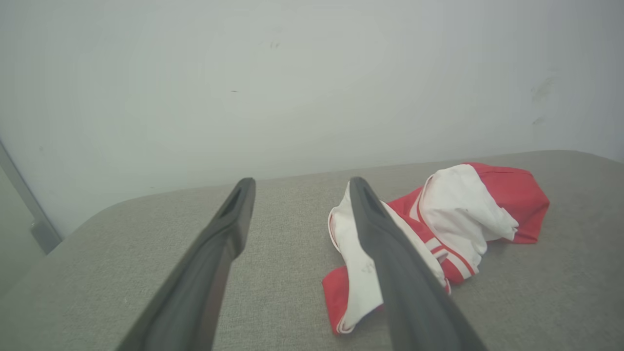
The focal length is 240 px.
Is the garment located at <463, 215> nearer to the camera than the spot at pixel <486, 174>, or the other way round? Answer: The garment located at <463, 215>
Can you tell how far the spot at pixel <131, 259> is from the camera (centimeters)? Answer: Approx. 30.1 cm
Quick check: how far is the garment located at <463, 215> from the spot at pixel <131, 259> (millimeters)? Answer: Approx. 398 mm
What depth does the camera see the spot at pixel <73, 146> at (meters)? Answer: Approx. 0.567 m
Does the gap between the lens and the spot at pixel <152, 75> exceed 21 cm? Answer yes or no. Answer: Yes
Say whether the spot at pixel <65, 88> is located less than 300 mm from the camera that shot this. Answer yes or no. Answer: No
